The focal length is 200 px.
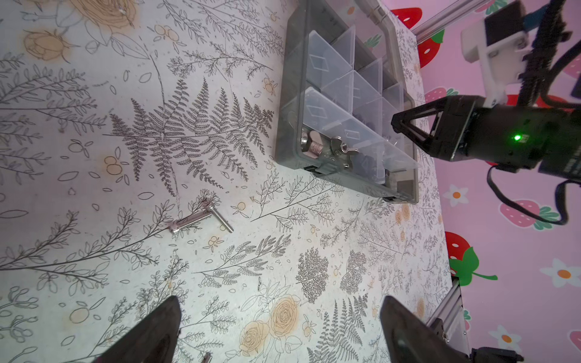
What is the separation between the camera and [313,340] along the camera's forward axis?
0.832 feet

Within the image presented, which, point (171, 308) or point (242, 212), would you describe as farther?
point (242, 212)

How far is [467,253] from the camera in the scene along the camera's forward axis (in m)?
0.60

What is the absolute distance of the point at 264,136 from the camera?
0.24 metres

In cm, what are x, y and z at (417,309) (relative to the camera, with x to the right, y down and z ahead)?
(28.4, 24.1, 43.1)

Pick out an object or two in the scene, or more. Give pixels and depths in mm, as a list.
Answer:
- silver wing nut [343,147]: 307 mm

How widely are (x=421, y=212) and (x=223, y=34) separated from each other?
53.7cm

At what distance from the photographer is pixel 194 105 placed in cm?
19.3

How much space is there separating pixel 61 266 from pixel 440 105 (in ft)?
1.23

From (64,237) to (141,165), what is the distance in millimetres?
64

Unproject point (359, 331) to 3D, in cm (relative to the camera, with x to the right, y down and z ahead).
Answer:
(11.6, 20.4, 30.9)

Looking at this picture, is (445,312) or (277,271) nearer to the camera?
(277,271)

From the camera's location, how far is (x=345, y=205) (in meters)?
0.32

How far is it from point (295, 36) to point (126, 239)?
0.26m

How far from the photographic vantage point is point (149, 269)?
16.0 cm

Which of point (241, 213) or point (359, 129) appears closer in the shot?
point (241, 213)

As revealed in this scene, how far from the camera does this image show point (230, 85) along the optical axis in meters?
0.22

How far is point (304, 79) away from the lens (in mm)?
215
